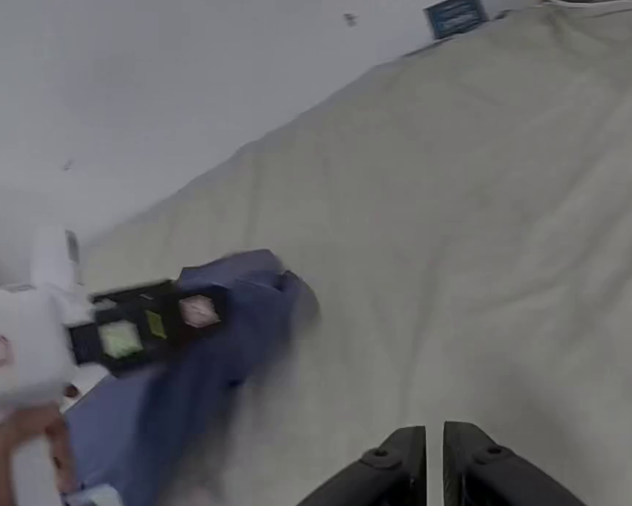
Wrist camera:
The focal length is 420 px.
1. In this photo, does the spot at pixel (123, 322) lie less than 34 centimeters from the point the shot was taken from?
Yes
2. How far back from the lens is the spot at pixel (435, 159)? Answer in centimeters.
About 55.1 centimeters
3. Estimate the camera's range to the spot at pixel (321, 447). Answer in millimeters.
About 323 millimeters
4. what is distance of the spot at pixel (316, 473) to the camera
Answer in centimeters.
About 30.7 centimeters
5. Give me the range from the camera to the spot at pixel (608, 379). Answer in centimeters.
About 22.6 centimeters
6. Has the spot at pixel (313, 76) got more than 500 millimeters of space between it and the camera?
Yes
